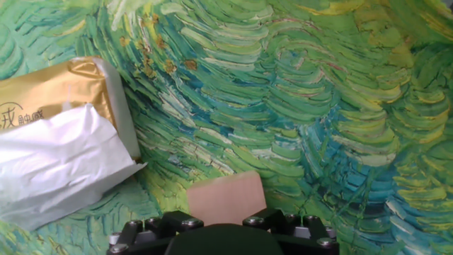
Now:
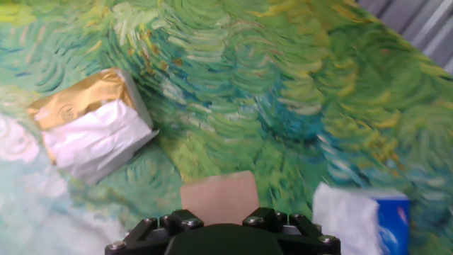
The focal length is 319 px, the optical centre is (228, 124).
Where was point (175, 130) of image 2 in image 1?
[173, 165]
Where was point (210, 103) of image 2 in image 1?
[231, 129]
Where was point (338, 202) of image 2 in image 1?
out of view
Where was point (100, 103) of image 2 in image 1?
[60, 106]
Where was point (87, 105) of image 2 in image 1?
[39, 108]
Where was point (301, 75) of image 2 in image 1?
[369, 105]
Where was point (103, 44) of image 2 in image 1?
[87, 26]
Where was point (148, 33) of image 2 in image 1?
[155, 19]
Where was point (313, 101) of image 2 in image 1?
[383, 147]
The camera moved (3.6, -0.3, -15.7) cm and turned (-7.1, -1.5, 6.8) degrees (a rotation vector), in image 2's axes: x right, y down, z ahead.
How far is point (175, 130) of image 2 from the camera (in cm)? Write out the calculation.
In image 1: (173, 165)
Lens distortion: small
Corrected for the turn = (173, 165) rotated by (7.1, 1.5, -6.8) degrees = (185, 131)
Parallax in x = 185 - 175 = 10 px
Pixels from centre = 185 - 228 = -43 px
Depth = (focal length * move right - pixels from centre * move ahead) / parallax = (319 * 3.6 - (-43) * (-15.7)) / 10 = (1148.4 - 675.1) / 10 = 473.3 / 10 = 47.3 cm
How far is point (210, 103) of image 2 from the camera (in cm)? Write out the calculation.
In image 1: (231, 129)
Lens distortion: small
Corrected for the turn = (231, 129) rotated by (7.1, 1.5, -6.8) degrees = (238, 89)
Parallax in x = 238 - 210 = 28 px
Pixels from centre = 238 - 228 = 10 px
Depth = (focal length * move right - pixels from centre * move ahead) / parallax = (319 * 3.6 - 10 * (-15.7)) / 28 = (1148.4 - (-157)) / 28 = 1305.4 / 28 = 46.6 cm
